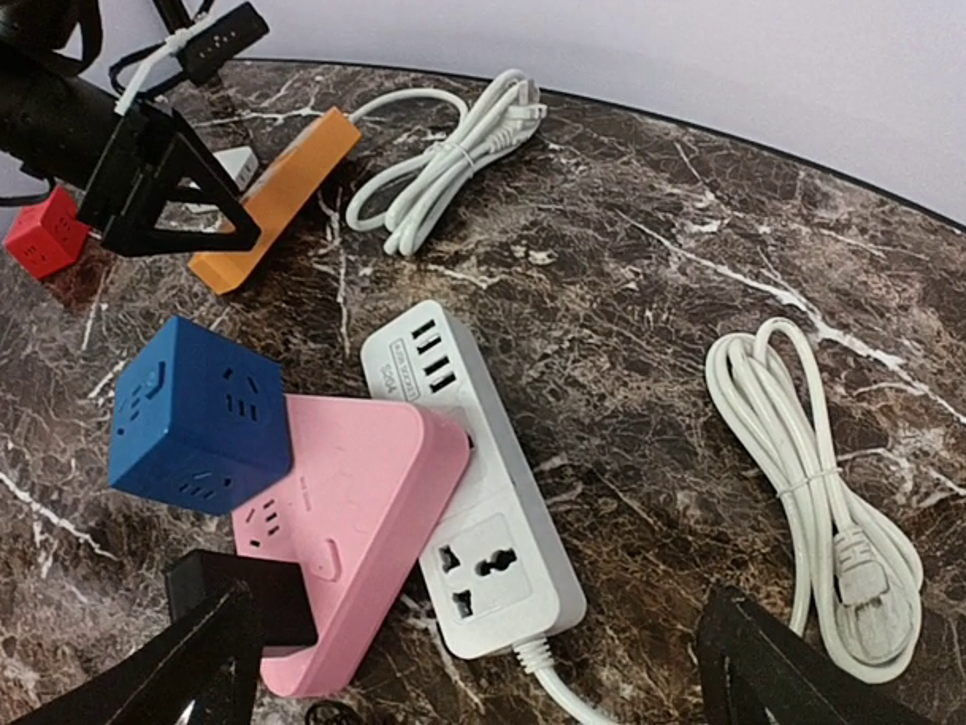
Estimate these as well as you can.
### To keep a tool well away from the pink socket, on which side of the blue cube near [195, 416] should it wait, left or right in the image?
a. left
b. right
a

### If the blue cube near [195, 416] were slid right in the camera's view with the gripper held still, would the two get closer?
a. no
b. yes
b

